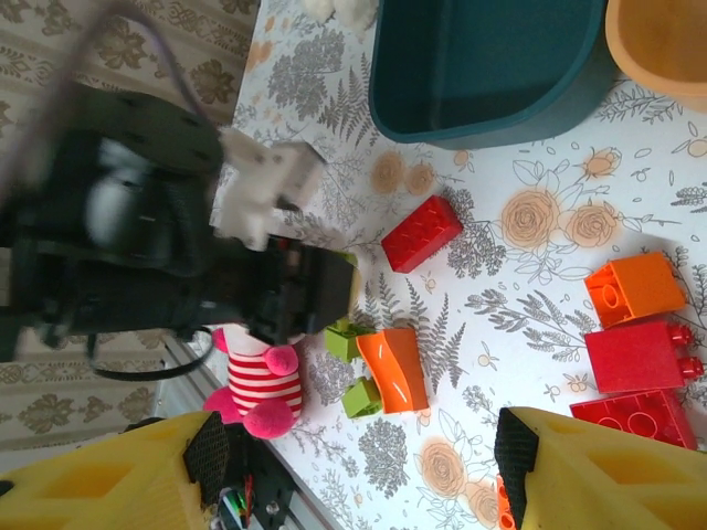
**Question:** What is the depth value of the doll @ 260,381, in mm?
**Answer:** 419 mm

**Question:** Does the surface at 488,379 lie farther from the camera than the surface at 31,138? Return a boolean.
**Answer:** true

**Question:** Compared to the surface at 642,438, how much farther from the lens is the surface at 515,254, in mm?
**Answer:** 225 mm

